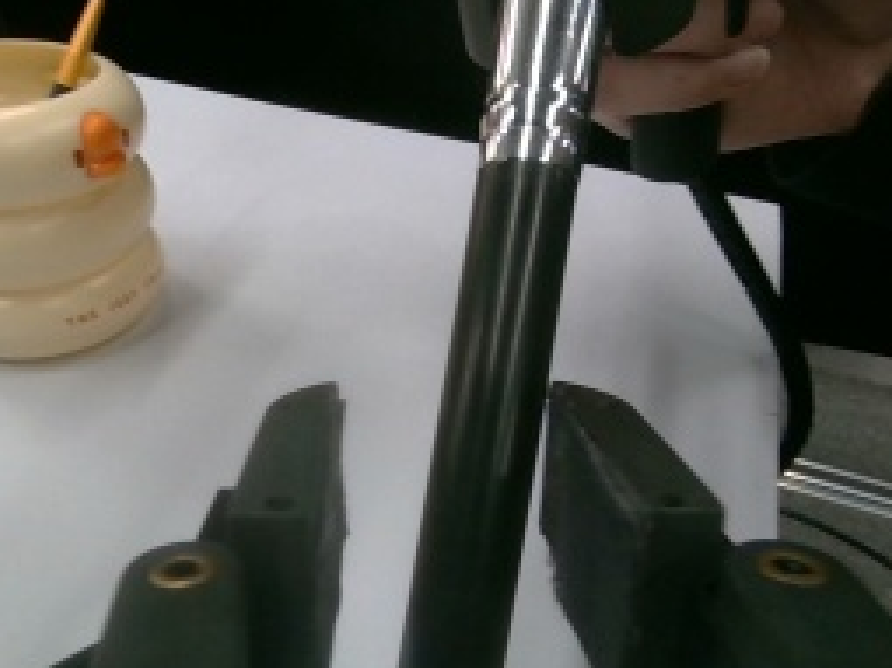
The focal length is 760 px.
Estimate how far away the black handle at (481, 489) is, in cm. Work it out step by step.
True size ≈ 1.2 cm
Opposite edges: (430, 481), (527, 497)
Apparent size = √((527 - 430)² + (497 - 481)²) = 98 px
Distance = focal length × true size / apparent size = 760 × 1.2 / 98 = 9.3 cm
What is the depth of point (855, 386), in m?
1.450
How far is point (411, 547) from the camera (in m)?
0.244
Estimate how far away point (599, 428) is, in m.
0.091
